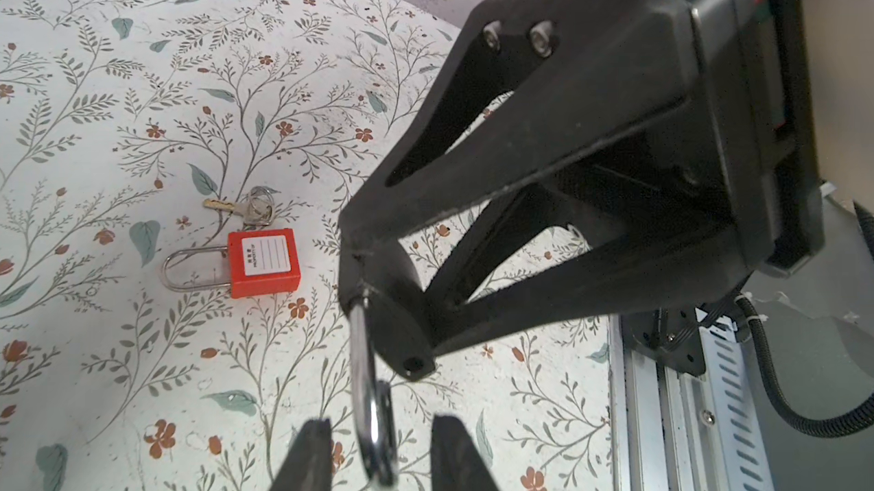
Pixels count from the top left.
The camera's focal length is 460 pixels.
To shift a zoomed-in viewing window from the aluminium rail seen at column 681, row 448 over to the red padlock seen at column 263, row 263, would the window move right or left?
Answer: left
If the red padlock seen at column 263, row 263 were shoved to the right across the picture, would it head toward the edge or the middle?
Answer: the middle
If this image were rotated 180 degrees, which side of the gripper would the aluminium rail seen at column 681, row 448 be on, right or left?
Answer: left
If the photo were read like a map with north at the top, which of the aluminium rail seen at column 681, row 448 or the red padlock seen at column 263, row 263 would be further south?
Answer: the aluminium rail
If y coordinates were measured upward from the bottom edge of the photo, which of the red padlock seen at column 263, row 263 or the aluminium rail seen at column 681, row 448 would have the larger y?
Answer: the red padlock
